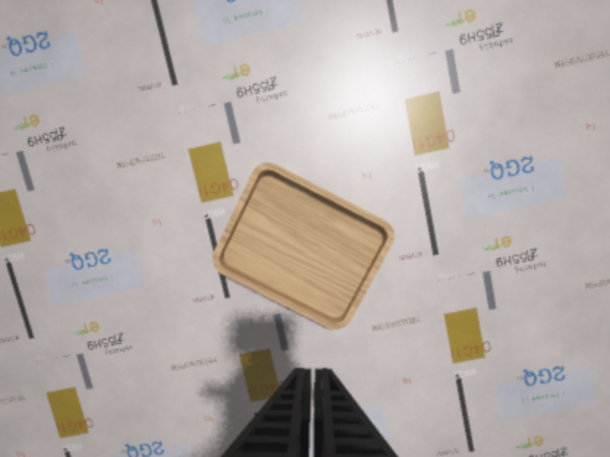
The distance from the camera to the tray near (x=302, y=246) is 35.7 centimetres.
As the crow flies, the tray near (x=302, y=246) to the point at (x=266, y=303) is 6.6 centimetres.
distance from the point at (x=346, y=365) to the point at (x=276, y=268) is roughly 11.7 centimetres
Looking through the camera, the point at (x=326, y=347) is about 36.6 centimetres away.
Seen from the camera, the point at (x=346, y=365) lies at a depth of 36.6 centimetres.
